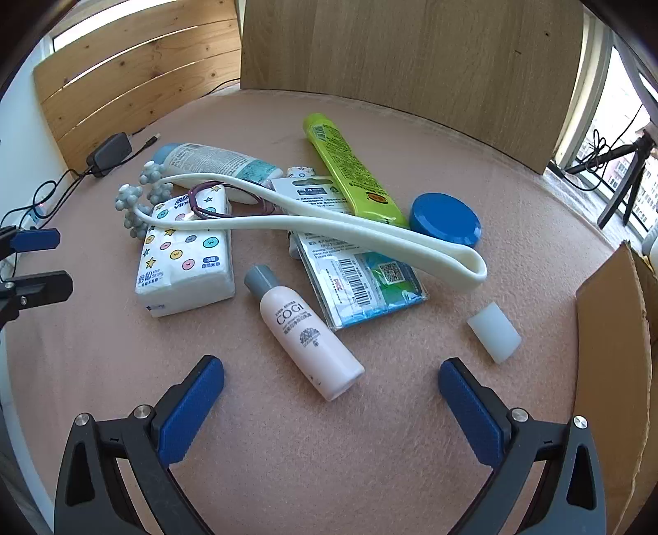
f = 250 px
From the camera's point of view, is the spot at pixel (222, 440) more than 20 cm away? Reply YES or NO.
NO
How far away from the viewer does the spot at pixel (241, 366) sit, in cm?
10.9 cm
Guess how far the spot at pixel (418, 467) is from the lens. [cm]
8.4 cm
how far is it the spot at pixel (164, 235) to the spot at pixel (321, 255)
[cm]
8.8 cm
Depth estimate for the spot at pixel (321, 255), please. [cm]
12.0 cm
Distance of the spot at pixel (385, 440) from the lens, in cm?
9.2 cm
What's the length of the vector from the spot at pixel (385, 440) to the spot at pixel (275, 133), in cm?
28.1 cm
